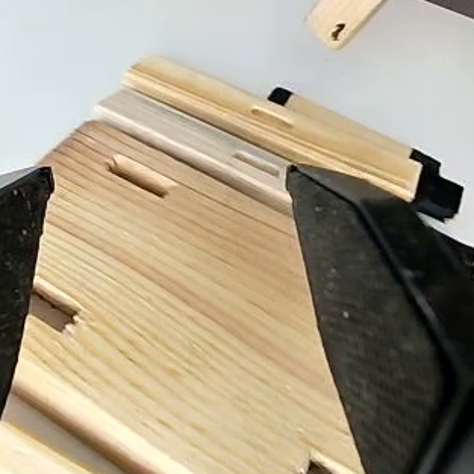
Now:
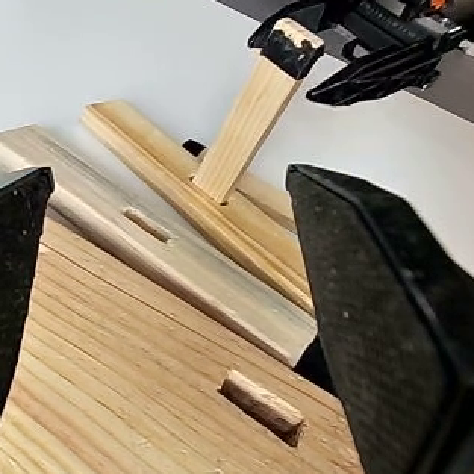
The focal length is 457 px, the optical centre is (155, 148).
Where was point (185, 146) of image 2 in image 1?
[266, 92]
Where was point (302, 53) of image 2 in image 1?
moved
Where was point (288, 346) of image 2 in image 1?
hidden
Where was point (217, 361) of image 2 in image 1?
hidden
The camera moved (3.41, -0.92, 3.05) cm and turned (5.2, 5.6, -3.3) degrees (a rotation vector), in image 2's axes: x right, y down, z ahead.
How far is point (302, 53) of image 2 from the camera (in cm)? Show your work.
Match in image 1: it moved, so can't triangulate
Depth ≈ 25.4 cm
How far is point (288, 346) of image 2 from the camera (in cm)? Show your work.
Match in image 1: hidden, so can't triangulate
Depth ≈ 22.7 cm
